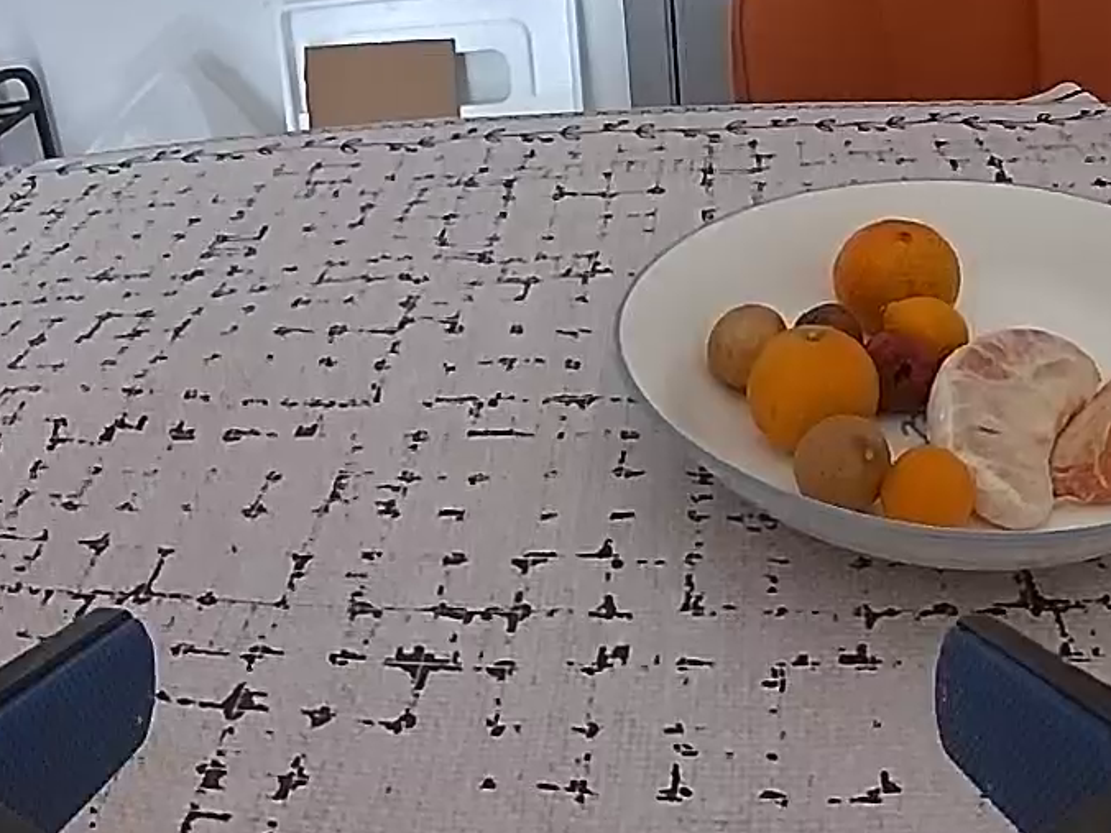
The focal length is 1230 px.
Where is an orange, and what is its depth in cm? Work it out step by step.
Pixel: (809, 373)
Edge pixels: (751, 408), (869, 356)
Apparent span = √((869 - 751)² + (408 - 356)²) = 129 px
Physical span ≈ 3.6 cm
Depth = focal length · physical span / apparent span = 1230 · 3.6 / 129 = 34.3 cm
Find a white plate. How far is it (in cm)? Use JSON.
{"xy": [1055, 262], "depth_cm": 39.3}
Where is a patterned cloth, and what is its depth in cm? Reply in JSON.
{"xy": [498, 684], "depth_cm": 28.8}
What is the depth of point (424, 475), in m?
0.370
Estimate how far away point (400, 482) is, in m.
0.369
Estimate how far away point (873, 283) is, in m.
0.382
